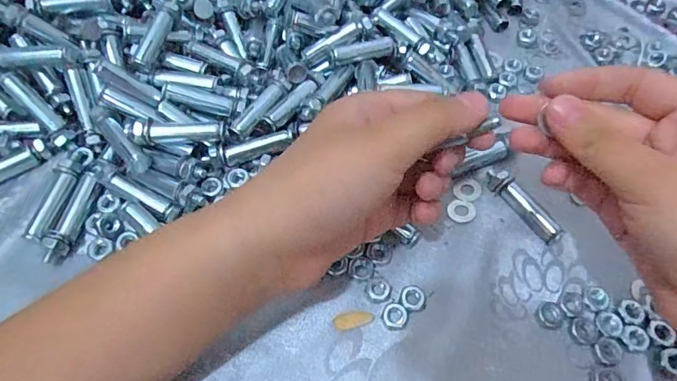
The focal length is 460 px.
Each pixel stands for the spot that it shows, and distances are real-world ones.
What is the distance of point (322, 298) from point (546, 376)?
4.73 inches

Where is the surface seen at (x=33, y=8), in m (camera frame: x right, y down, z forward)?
(-0.192, -0.114, 0.290)

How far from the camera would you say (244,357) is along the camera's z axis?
9.25 inches

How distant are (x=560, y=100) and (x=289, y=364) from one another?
180 mm

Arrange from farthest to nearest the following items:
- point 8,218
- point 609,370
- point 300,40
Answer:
point 300,40, point 8,218, point 609,370

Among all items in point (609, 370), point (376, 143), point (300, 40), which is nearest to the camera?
point (376, 143)

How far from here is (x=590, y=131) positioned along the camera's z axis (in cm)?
19.4

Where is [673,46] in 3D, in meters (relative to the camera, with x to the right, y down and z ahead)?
(0.246, -0.106, 0.340)

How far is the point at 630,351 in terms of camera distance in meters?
0.24

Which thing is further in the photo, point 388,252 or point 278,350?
point 388,252

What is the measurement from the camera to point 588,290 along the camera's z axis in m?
0.26

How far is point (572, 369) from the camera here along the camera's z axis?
0.23 metres

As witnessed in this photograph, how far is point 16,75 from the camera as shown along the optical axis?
0.28 metres

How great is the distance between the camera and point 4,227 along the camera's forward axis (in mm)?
262

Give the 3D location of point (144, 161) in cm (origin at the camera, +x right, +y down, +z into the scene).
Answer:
(-11.4, -1.7, 27.2)

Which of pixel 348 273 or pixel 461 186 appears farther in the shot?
pixel 461 186

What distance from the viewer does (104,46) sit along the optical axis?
0.30 meters

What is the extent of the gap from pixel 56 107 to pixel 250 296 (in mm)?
195

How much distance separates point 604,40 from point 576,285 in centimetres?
19.9

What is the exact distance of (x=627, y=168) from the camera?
0.18 m

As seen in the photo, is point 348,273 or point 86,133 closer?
point 348,273

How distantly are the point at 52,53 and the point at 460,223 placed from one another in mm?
270

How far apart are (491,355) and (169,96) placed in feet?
0.78
